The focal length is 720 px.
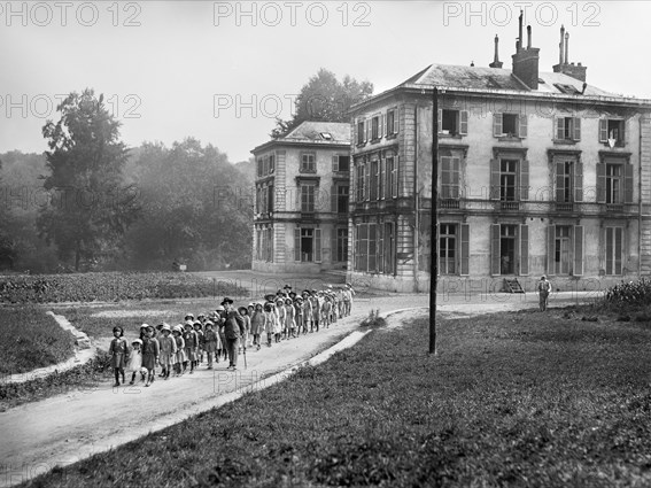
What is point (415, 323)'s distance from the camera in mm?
25029

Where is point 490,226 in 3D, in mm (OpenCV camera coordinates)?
(8884, -926, 38618)

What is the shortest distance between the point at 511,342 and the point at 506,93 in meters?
22.6

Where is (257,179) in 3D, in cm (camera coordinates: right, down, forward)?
(-571, -542, 6057)

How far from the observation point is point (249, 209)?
74.1 meters

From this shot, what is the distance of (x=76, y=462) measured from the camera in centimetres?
956

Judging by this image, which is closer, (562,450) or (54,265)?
(562,450)

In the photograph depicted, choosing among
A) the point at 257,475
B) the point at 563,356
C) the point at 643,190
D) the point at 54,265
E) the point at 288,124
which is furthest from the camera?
the point at 288,124

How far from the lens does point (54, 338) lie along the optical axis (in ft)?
60.3

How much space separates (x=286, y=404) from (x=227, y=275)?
44.3 m

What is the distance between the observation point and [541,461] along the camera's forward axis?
28.3 feet

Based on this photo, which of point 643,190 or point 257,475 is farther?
point 643,190

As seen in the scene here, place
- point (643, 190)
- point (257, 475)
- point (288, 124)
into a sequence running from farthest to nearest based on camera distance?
point (288, 124), point (643, 190), point (257, 475)

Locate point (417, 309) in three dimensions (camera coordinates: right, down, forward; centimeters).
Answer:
(371, 265, 2906)

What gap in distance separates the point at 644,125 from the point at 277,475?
39.0 metres

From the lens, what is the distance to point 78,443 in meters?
10.6

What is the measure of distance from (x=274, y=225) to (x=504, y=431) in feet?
150

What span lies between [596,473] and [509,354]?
9580mm

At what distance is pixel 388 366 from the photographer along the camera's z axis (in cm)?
1616

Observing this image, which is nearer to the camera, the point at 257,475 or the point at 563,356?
the point at 257,475

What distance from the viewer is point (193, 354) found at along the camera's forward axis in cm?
1725

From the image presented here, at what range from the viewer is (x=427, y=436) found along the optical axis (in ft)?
32.4

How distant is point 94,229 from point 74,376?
3782 cm
